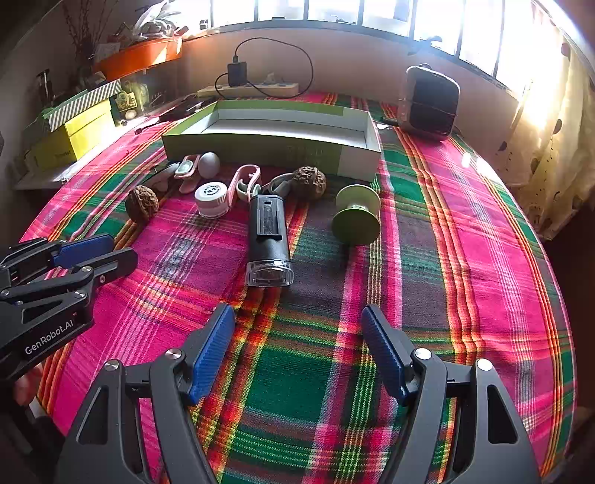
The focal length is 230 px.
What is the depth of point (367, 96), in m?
0.50
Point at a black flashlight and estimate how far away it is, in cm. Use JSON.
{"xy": [269, 261], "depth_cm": 12.3}
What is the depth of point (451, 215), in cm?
19.2
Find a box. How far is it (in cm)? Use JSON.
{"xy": [277, 130], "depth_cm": 28.8}
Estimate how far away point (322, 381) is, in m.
0.10
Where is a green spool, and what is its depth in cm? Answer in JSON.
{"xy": [356, 226], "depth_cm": 14.7}
